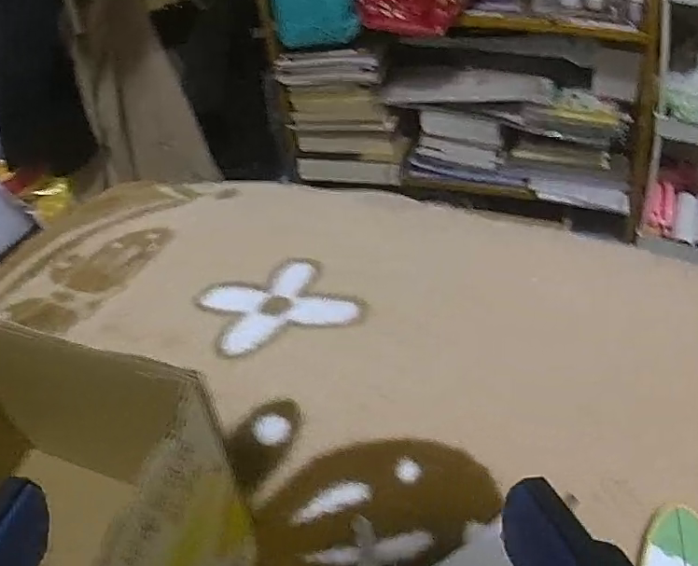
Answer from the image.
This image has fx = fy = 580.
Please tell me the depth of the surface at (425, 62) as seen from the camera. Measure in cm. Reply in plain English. The range from the camera to the surface at (425, 62) is 102.3 cm.
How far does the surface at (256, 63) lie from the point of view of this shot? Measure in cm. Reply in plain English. The z-distance from the camera to the surface at (256, 63) is 109.6 cm.
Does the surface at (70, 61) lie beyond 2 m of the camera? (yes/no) No.
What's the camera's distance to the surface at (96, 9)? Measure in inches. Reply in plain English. Relative to the camera, the surface at (96, 9) sits at a depth of 34.6 in.
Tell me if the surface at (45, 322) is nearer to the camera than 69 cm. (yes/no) Yes.
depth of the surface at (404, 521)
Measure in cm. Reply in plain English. The z-distance from the camera to the surface at (404, 521) is 24.3 cm.
